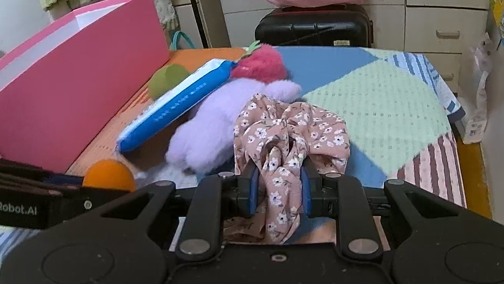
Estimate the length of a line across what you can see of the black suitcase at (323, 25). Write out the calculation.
Real span ≈ 35.5 cm
Endpoints: (259, 24), (372, 26)
Span in pixels = sqrt((372 - 259)^2 + (26 - 24)^2) = 113 px
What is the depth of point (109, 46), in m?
0.291
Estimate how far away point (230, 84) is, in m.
0.249
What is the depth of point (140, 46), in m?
0.345
